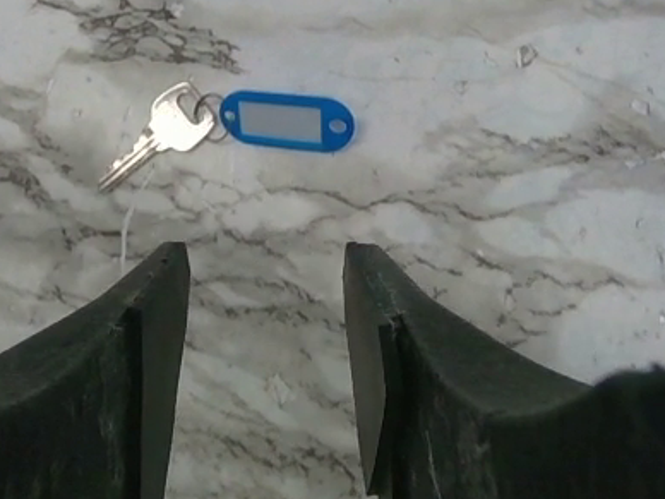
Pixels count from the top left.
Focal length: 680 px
**Question:** Which would survive longer if the image were gradually cropped from the right: the blue tag located at <268, 119> or the small silver key located at <168, 131>?
a: the blue tag
b: the small silver key
**Answer:** b

**Question:** Is pulling the blue tag located at <268, 119> to the left in the photo a way to move it away from the small silver key located at <168, 131>?
a: no
b: yes
**Answer:** a

